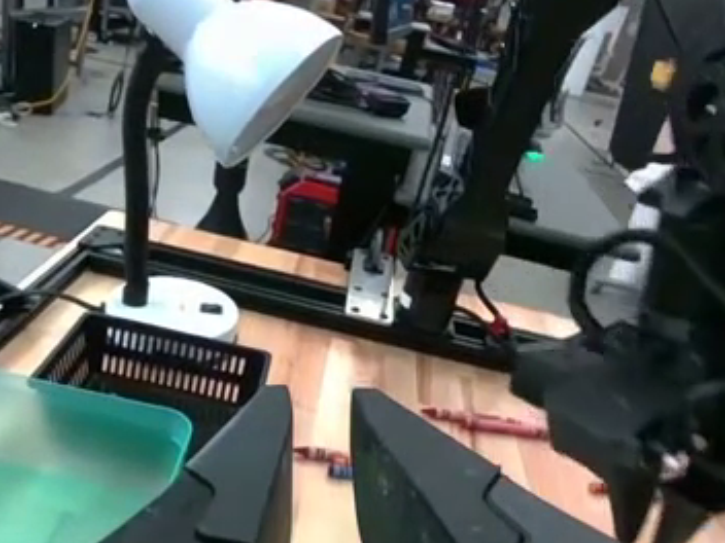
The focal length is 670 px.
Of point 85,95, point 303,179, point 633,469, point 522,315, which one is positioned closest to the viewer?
point 633,469

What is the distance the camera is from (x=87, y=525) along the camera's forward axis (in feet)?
1.273

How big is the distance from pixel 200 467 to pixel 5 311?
55.7 cm

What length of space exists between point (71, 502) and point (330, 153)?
26.69 inches

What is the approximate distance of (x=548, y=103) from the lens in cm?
60.1

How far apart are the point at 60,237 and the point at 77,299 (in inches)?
88.37

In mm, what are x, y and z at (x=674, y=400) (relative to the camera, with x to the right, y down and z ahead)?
(145, 61, 336)

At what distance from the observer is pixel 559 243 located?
992 mm

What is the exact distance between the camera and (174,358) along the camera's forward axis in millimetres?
526

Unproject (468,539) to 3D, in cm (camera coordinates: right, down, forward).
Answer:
(1.0, 2.5, 6.3)

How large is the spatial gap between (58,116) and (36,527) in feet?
13.979

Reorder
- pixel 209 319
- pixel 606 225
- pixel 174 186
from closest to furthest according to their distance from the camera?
pixel 209 319 → pixel 606 225 → pixel 174 186

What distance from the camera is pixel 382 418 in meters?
0.093

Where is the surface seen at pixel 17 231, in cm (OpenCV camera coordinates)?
(-141.1, -16.8, 256.2)

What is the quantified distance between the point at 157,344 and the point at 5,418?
138mm

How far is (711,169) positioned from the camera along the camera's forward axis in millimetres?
327

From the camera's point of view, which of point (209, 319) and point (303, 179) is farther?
point (303, 179)

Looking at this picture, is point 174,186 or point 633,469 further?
point 174,186

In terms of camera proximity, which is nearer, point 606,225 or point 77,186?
point 606,225

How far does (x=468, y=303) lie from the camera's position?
79.6 centimetres

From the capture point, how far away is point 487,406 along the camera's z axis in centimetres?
64.0

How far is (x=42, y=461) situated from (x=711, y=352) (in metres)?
0.397

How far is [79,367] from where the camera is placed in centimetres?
50.1
